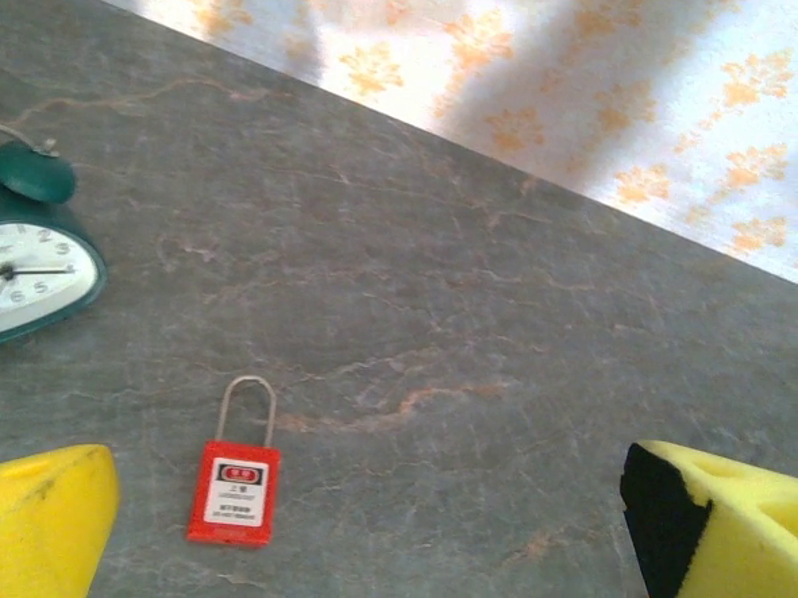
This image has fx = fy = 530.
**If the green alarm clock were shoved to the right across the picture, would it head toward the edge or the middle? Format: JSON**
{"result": "the middle"}

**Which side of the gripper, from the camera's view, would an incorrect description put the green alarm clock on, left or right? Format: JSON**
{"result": "right"}

